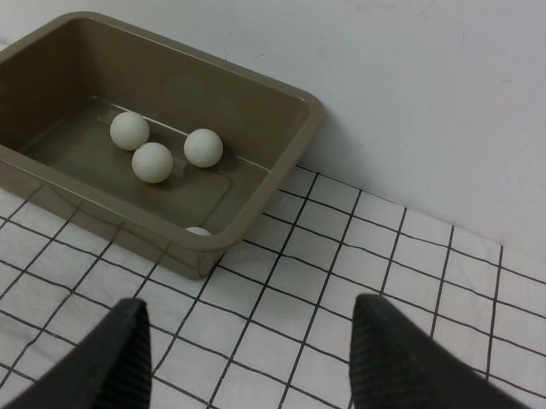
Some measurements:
**Question:** Depth to the ball @ (128, 125), please.
**Answer:** 59.0cm

**Question:** Would the ball @ (128, 125) make it through a 6cm-wide passage? Return a boolean.
**Answer:** True

